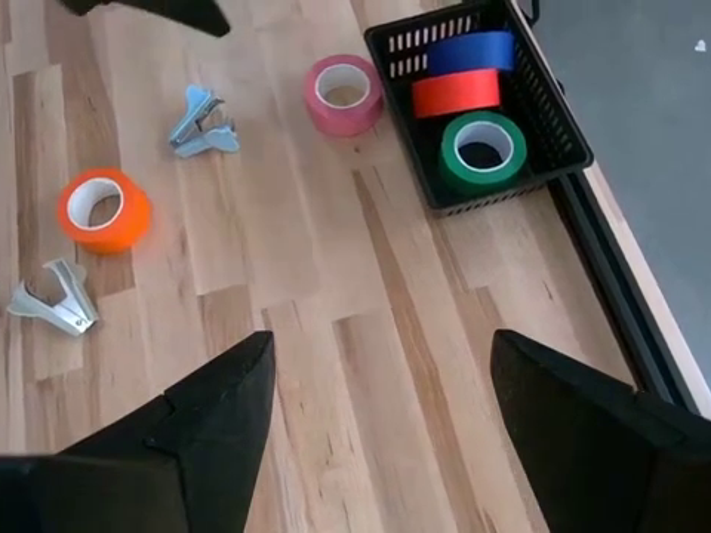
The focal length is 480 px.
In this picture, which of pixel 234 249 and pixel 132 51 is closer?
pixel 234 249

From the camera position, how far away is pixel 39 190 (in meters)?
0.381

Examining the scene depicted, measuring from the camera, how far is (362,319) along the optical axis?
0.340m

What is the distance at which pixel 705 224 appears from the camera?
1.246m

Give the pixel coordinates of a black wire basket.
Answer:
[547,126]

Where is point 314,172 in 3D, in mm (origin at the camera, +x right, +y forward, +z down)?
(-33, 379, -74)

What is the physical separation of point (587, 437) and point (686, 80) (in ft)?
5.601

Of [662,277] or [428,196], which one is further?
[662,277]

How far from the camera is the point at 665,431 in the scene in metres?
0.063

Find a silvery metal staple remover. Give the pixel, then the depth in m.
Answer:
(76,313), 0.333 m

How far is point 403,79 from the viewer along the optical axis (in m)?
0.397

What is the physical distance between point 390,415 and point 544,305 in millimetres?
132

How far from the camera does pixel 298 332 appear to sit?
13.30 inches

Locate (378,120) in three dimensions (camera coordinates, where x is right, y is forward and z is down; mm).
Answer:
(18, 392, -119)

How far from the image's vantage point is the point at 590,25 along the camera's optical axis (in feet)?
4.812

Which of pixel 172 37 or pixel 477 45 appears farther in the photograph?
pixel 172 37

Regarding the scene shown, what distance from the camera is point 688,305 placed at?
3.856 ft

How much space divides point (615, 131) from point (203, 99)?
1309 millimetres

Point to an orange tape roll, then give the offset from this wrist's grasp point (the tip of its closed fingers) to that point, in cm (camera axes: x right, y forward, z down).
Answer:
[104,210], offset (-20.7, 26.3, -6.3)

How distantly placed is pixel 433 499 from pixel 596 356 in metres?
0.145
